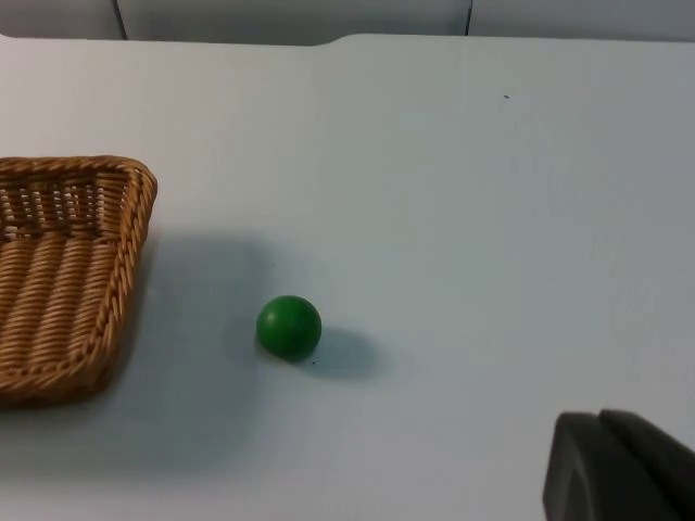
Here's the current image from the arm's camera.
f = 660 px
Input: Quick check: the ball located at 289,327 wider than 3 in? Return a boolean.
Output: False
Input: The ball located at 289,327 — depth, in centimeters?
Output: It's 43.1 cm away.
